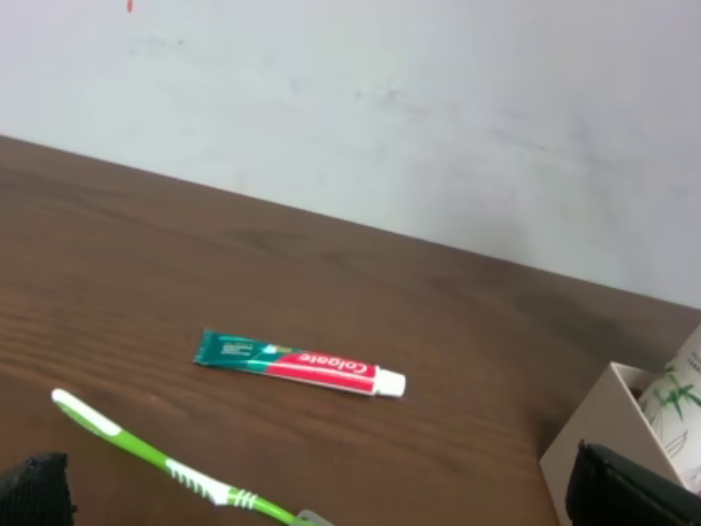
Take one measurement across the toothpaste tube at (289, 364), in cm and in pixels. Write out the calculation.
Physical span: about 14.6 cm
Opposite edges: (200, 346), (404, 388)
Span in the image = sqrt((404 - 200)^2 + (388 - 346)^2) = 208 px
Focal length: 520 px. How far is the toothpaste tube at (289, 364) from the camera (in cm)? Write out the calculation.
Depth = focal length * physical span / span in the image = 520 * 14.6 / 208 = 36.5 cm
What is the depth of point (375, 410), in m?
0.364
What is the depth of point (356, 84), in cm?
54.5
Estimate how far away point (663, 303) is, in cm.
65.1
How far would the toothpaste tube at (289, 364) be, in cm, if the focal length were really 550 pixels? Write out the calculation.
Depth = focal length * physical span / span in the image = 550 * 14.6 / 208 = 38.6 cm
